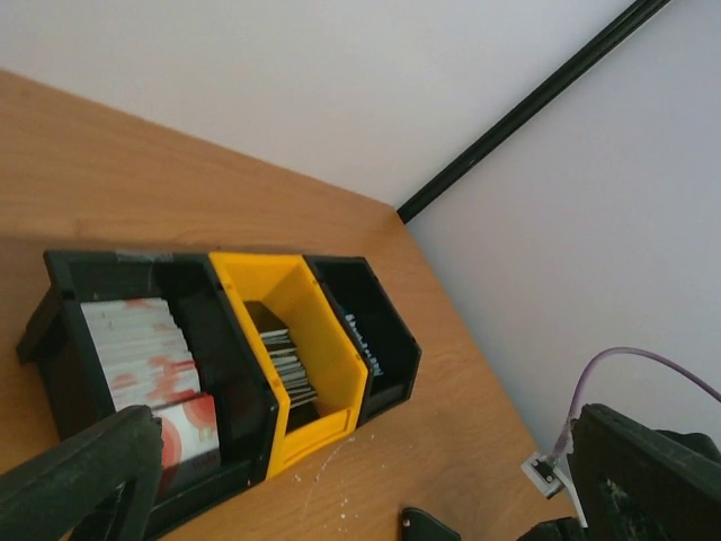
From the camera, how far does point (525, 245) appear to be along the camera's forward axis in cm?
88.2

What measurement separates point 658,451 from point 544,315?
0.839 meters

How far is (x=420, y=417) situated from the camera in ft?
1.915

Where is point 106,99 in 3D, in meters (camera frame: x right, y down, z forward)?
(-0.296, -0.203, 0.515)

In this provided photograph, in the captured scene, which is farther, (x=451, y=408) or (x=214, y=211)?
(x=451, y=408)

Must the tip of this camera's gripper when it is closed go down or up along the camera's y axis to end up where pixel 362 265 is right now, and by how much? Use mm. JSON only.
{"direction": "up", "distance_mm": 43}

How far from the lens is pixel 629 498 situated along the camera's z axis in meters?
0.077

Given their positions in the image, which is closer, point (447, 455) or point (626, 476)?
point (626, 476)

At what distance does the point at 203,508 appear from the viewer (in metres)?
0.285

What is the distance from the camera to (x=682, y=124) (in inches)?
29.26

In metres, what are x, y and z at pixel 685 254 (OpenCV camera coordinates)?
(0.546, -0.029, 0.724)

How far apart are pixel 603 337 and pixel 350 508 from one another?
0.590m

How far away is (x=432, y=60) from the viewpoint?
693mm

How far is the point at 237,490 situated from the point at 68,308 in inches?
6.57

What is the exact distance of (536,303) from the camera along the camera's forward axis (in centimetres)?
85.6

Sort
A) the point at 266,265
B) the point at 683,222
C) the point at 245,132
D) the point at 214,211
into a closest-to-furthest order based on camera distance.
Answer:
1. the point at 266,265
2. the point at 214,211
3. the point at 245,132
4. the point at 683,222

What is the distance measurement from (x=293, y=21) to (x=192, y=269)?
1.178ft

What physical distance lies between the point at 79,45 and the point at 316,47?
0.900ft

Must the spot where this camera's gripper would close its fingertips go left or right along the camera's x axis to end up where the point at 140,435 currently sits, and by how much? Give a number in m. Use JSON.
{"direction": "left", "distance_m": 0.045}

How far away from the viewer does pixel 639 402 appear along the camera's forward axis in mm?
740

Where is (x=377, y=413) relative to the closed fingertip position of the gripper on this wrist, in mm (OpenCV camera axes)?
(22, 119, 384)

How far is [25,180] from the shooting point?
1.235 ft

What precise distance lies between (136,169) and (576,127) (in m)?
0.780

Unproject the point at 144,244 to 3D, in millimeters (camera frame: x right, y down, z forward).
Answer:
(-208, -27, 430)

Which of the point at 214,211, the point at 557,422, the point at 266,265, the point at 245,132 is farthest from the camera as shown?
the point at 557,422

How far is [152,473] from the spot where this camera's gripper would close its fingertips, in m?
0.046
